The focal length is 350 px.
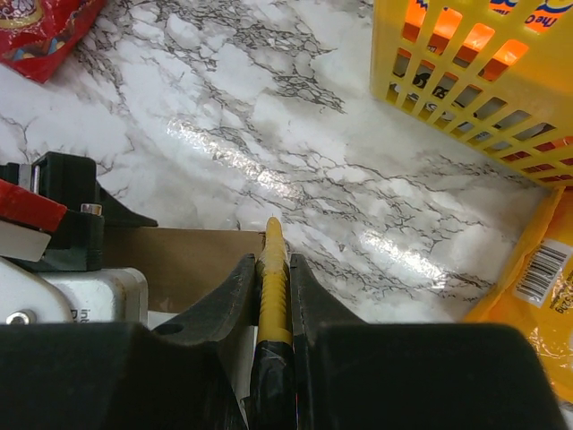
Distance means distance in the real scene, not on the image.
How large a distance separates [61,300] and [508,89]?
211 mm

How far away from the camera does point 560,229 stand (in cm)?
24.0

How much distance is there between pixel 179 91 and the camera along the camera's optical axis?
32.1 centimetres

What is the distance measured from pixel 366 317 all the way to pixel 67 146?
0.314 metres

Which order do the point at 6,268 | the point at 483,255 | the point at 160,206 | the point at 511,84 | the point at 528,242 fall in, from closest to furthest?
the point at 6,268 → the point at 511,84 → the point at 528,242 → the point at 483,255 → the point at 160,206

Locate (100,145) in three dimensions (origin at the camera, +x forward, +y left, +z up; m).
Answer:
(0.324, 0.175, 0.066)

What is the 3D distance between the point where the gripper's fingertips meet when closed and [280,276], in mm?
24

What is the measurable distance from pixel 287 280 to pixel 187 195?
0.214 metres

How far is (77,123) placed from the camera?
32.7 cm

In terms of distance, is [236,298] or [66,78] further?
[66,78]

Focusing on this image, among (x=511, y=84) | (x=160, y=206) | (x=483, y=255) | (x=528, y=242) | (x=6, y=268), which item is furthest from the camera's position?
(x=160, y=206)

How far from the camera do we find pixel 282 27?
12.43 inches

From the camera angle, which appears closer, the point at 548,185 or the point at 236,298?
the point at 236,298

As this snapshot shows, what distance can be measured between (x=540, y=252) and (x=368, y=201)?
0.129 meters

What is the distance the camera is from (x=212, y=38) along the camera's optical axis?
320 mm

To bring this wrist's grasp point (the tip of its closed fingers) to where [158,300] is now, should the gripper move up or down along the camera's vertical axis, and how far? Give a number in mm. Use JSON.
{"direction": "down", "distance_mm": 31}

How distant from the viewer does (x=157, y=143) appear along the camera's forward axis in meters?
0.320

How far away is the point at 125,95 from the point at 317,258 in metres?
0.232

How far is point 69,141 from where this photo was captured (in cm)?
32.7

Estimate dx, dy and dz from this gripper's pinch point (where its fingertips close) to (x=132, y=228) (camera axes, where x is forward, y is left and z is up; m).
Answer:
(0.071, 0.092, 0.012)

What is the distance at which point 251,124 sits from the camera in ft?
1.030

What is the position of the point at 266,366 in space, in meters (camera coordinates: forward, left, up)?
(0.084, 0.005, -0.036)

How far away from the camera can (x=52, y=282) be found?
8.5cm

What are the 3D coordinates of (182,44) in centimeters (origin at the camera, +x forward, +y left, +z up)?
(32.3, 9.9, 15.9)

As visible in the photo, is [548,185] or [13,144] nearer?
[548,185]

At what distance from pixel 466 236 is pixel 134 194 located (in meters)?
0.293

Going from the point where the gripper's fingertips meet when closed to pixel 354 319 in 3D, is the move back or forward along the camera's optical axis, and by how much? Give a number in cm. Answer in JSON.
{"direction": "back", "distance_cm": 6.7}
